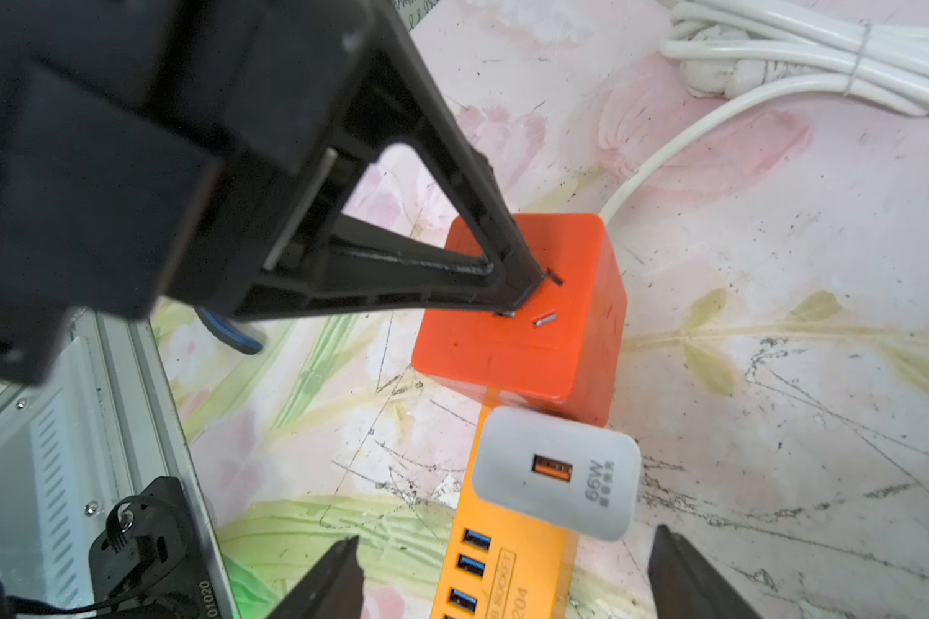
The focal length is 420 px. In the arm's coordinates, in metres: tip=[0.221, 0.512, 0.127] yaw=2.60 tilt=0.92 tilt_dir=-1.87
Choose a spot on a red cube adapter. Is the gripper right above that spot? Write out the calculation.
Red cube adapter: at (524, 340)
Going straight down, the gripper lands at: (564, 547)
Gap right in the image ≈ -0.002 m
Gap up in the image ≈ 0.061 m
Image right, in the arm's axes = (cos(yaw), sin(yaw)) = (cos(2.60), sin(2.60)) = (-0.857, 0.516)
Image up, in the arm's axes = (-sin(yaw), cos(yaw)) = (-0.516, -0.857)
Move = gap right · image right + gap up · image up = -0.002 · (-0.857, 0.516) + 0.061 · (-0.516, -0.857) = (-0.030, -0.053) m
New position = tip + move = (0.221, 0.512) + (-0.030, -0.053) = (0.191, 0.459) m
Length of the move = √((-0.030)² + (-0.053)²) = 0.061 m
Lined up (within 0.02 m)? 0.061 ≥ 0.02, so no
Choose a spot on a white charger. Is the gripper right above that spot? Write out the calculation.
White charger: at (559, 471)
Going straight down, the gripper lands at: (564, 547)
Gap right in the image ≈ 0.008 m
Gap up in the image ≈ 0.021 m
Image right, in the arm's axes = (cos(yaw), sin(yaw)) = (cos(2.60), sin(2.60)) = (-0.857, 0.516)
Image up, in the arm's axes = (-sin(yaw), cos(yaw)) = (-0.516, -0.857)
Move = gap right · image right + gap up · image up = 0.008 · (-0.857, 0.516) + 0.021 · (-0.516, -0.857) = (-0.018, -0.014) m
New position = tip + move = (0.221, 0.512) + (-0.018, -0.014) = (0.203, 0.498) m
Length of the move = √((-0.018)² + (-0.014)²) = 0.023 m
Lined up (within 0.02 m)? 0.023 ≥ 0.02, so no
